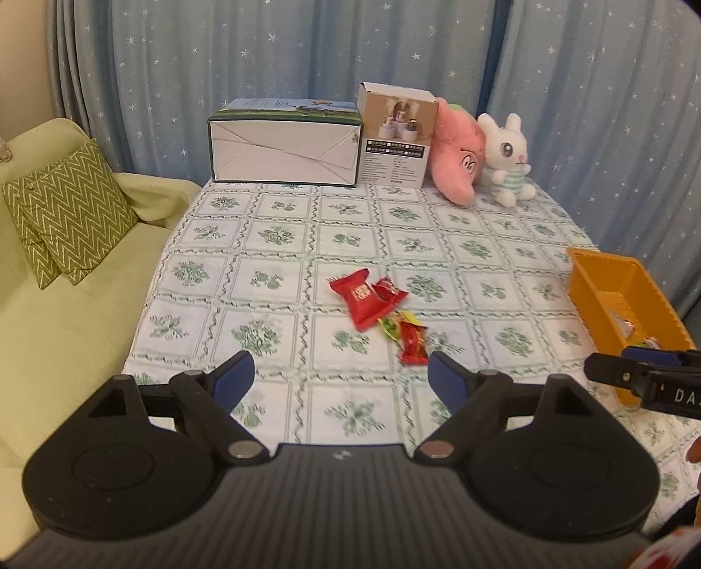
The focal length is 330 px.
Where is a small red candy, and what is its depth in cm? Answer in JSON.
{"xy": [366, 307], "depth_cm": 35.8}
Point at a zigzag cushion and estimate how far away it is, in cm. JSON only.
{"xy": [76, 206], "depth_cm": 76.6}
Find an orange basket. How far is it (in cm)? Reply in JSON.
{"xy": [604, 281], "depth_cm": 42.8}
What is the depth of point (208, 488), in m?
0.047
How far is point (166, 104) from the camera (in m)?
0.886
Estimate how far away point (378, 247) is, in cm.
46.2
